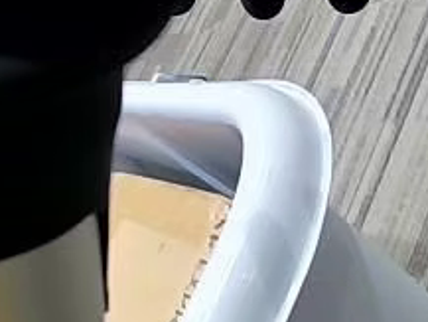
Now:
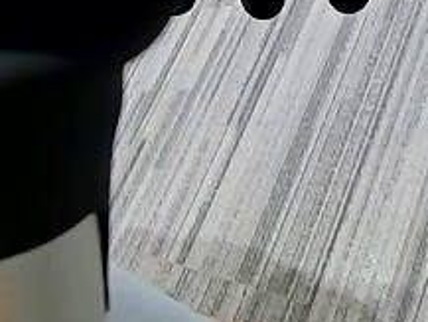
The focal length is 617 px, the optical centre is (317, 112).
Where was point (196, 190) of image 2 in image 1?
[357, 184]
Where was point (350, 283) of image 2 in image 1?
out of view
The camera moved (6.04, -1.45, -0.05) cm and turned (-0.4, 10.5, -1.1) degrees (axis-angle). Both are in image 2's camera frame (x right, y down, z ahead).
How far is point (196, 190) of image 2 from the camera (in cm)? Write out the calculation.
Match in image 1: (357, 184)
Lens distortion: small
Corrected for the turn = (357, 184) rotated by (0.4, -10.5, 1.1) degrees = (242, 180)
Shift in x = 242 - 196 = 46 px
Pixels from centre = 242 - 317 = -75 px
Depth = (focal length × move right - pixels from centre × move ahead) / shift = (617 × 6.04 - (-75) × (-0.05)) / 46 = (3726.68 - 3.75) / 46 = 3722.93 / 46 = 80.9 cm
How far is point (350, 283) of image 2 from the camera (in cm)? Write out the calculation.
Match in image 1: out of view, so can't triangulate
Estimated depth ≈ 61.6 cm
